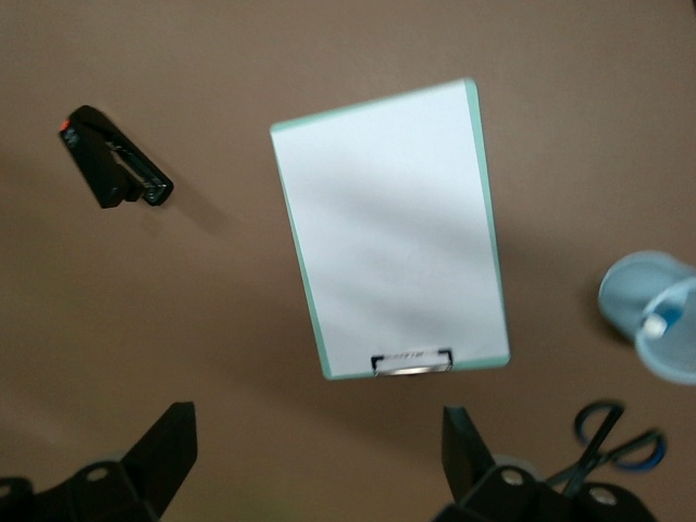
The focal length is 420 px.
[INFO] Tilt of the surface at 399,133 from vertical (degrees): 90 deg
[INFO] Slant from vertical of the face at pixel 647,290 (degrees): 0 deg
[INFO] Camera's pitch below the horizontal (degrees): 72 deg
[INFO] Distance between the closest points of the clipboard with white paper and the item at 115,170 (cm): 13.3 centimeters
